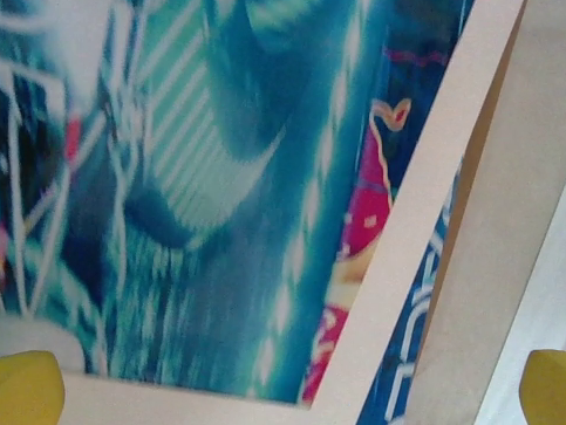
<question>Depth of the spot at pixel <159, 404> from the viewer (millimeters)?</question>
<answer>Approx. 130 mm</answer>
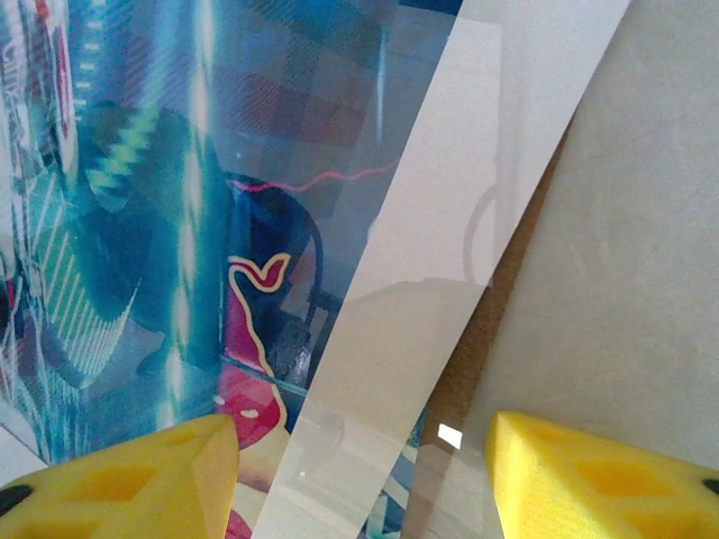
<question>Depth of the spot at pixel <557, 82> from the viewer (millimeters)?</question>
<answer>Approx. 74 mm</answer>
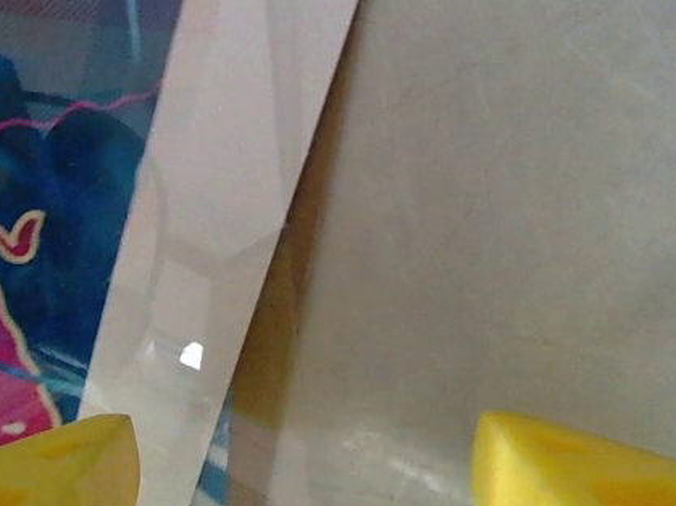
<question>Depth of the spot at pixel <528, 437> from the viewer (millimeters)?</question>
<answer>Approx. 83 mm</answer>
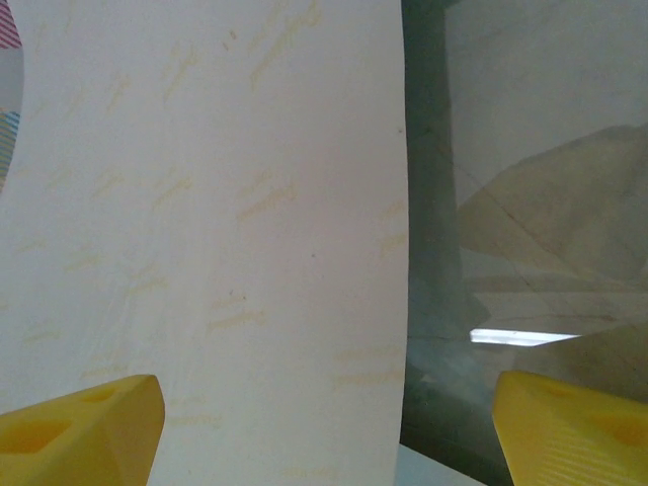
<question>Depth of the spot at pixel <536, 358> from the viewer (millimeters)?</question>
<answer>Approx. 98 mm</answer>
